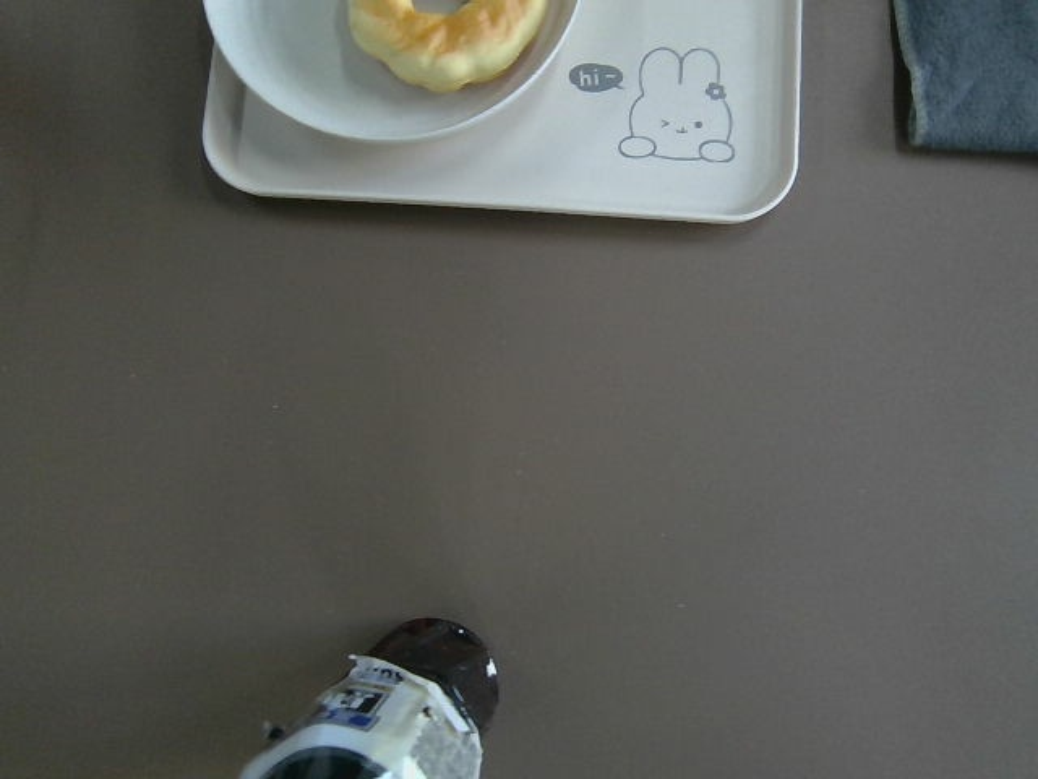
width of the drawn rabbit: 4.8 centimeters
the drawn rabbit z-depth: 39.4 centimeters
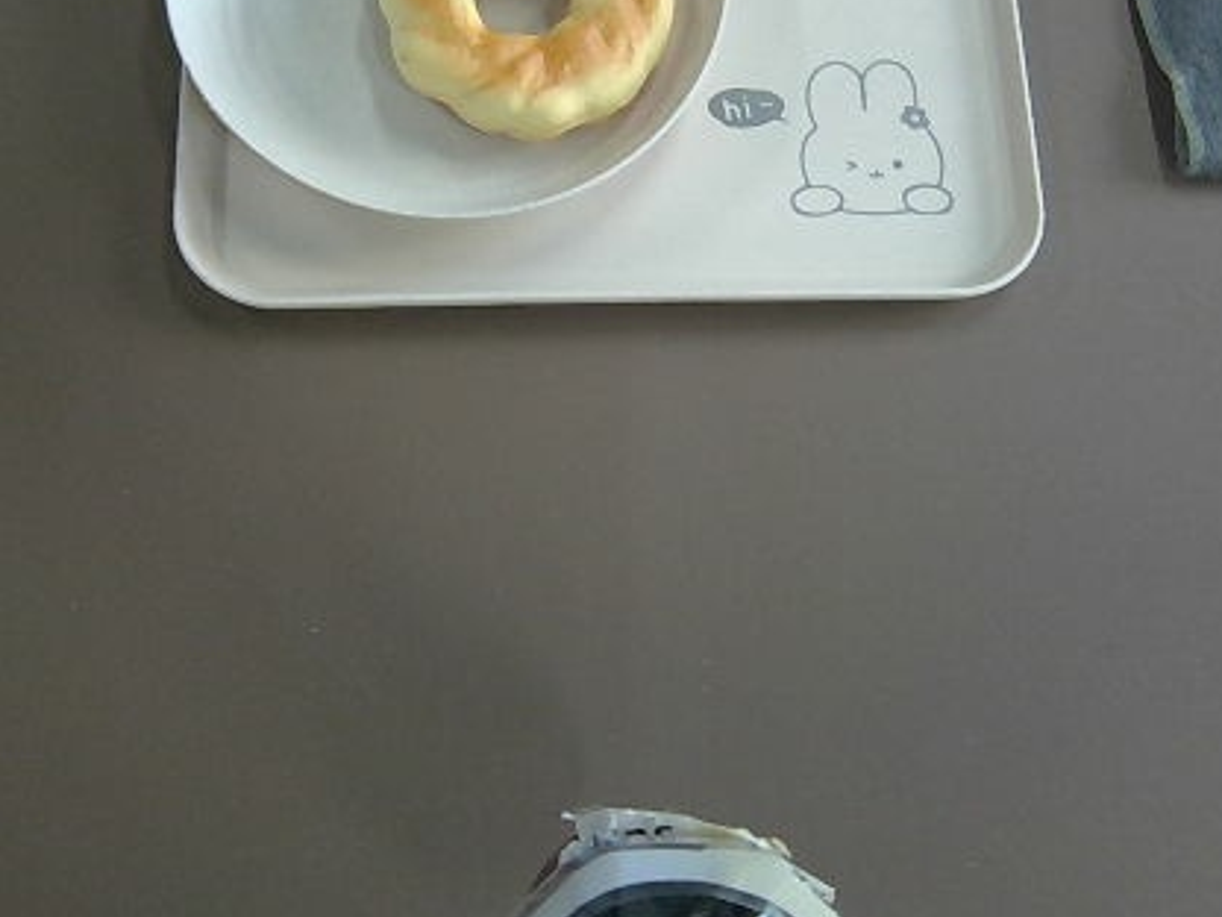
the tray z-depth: 51.7 centimeters
